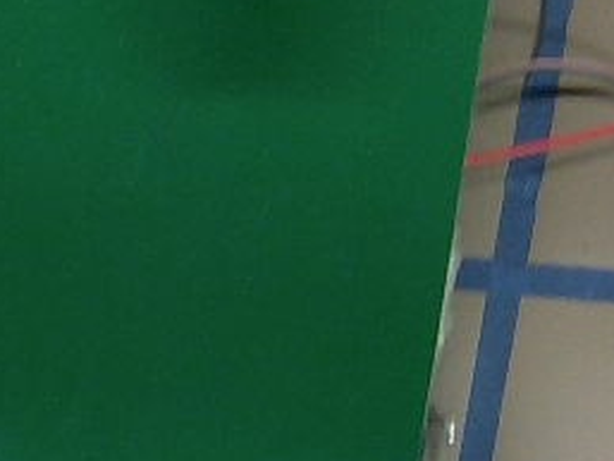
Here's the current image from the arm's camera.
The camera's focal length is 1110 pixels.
From where the picture was taken, the point at column 218, row 302 is about 22.9 cm away.
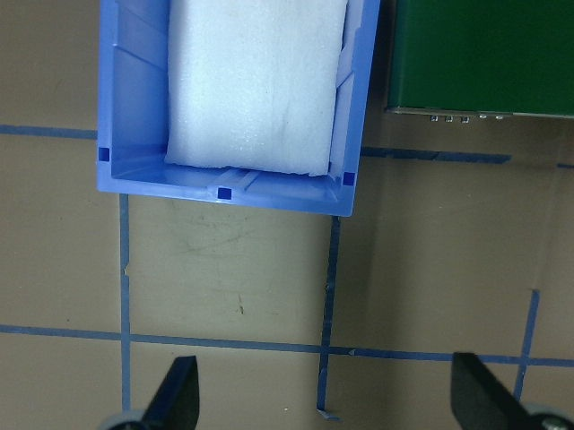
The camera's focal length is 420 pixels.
From where the picture was taken, the point at column 169, row 328 is about 49.2 cm away.
